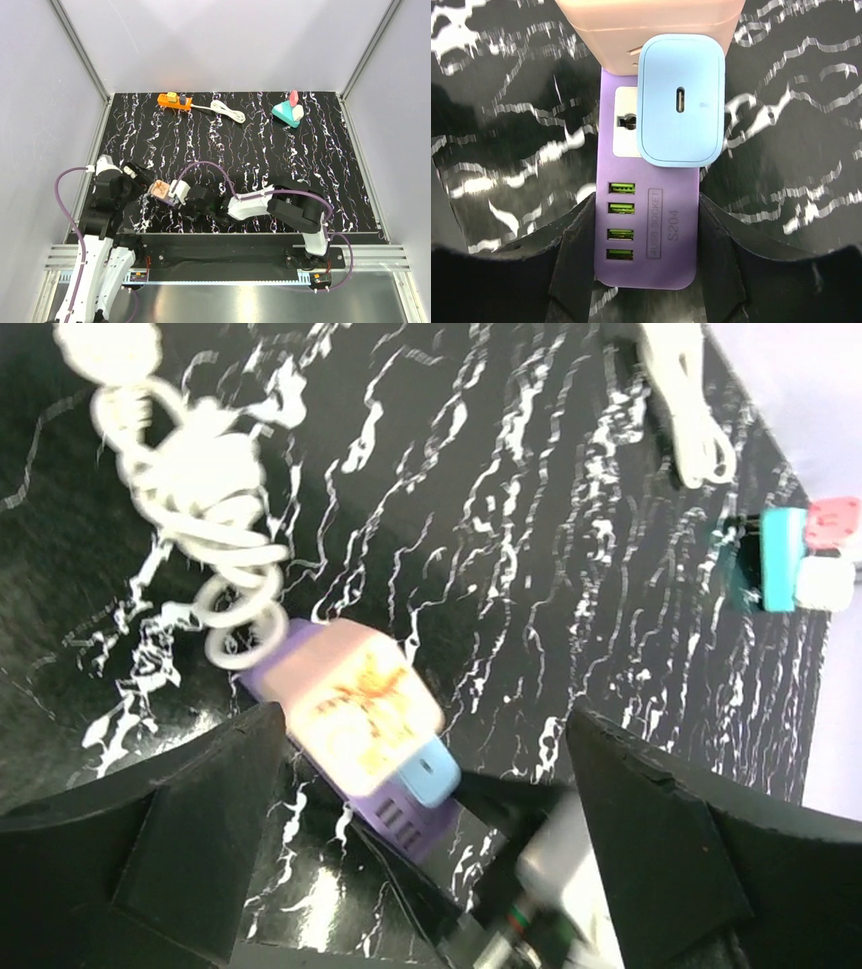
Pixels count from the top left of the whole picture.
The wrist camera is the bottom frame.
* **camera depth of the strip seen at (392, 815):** 31 cm.
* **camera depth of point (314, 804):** 31 cm.
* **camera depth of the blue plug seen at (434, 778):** 27 cm.
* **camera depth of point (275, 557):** 28 cm.
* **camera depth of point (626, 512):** 50 cm.
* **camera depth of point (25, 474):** 23 cm.
